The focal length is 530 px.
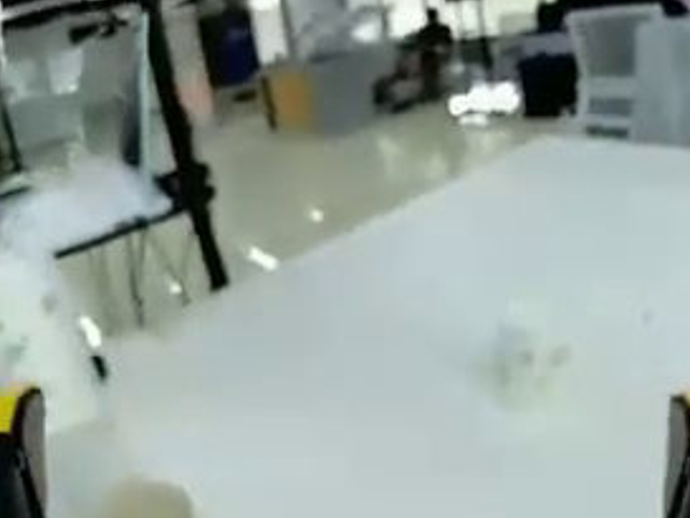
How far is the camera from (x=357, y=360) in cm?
55.7

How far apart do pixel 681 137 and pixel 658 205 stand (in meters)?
0.371

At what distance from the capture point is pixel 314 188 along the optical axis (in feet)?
13.119

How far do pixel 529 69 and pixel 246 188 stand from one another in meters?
2.685

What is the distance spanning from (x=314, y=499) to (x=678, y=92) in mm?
1039

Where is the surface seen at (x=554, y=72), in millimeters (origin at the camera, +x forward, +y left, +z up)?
(4143, -1806, 1545)

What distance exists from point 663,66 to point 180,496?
3.759 ft

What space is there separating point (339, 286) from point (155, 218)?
257 millimetres

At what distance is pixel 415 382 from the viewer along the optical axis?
505 mm

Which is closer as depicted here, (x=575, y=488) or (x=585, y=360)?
(x=575, y=488)

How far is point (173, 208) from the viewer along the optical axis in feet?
2.263

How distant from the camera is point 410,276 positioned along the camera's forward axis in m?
0.707

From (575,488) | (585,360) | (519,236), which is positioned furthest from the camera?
(519,236)

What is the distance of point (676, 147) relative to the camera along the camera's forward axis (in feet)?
3.085

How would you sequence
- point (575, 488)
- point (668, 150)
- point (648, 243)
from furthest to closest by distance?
point (668, 150), point (648, 243), point (575, 488)

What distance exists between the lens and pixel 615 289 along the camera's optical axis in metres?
0.564

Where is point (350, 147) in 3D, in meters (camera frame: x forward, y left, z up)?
(4.885, -0.048, 1.022)

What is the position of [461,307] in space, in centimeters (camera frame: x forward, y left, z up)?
(61.1, -13.3, -5.8)

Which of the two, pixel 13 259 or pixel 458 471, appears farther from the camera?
pixel 458 471

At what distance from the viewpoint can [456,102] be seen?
5.446 metres

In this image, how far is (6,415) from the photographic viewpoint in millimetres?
84

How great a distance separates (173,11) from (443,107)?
313.4 cm
